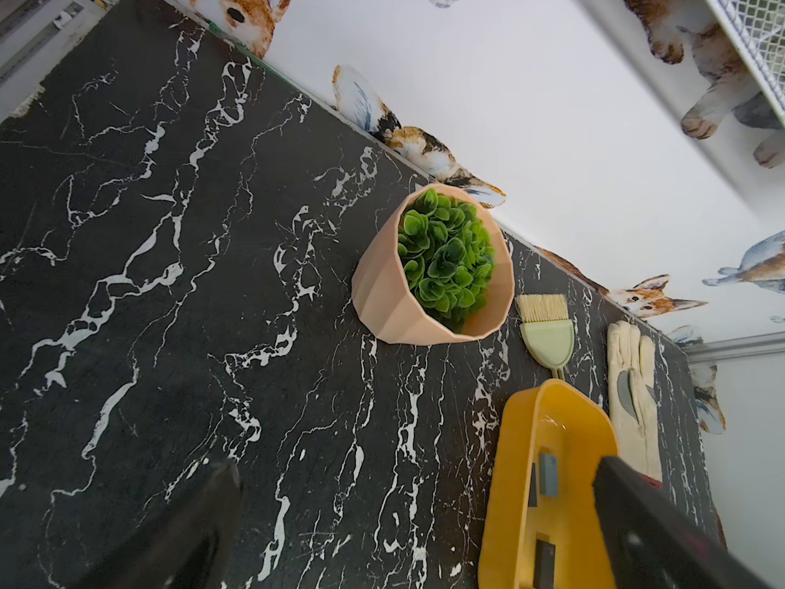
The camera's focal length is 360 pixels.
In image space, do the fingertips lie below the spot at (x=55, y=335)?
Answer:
Yes.
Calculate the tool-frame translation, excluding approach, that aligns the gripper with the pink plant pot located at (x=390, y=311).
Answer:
The sideways and vertical offset from the gripper's axis to the pink plant pot located at (x=390, y=311) is 27 mm to the left and 81 mm down.
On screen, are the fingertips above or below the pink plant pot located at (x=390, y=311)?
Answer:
In the image, the fingertips are below the pink plant pot located at (x=390, y=311).
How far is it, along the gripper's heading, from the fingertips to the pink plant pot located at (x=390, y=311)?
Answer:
The pink plant pot located at (x=390, y=311) is 202 mm ahead.
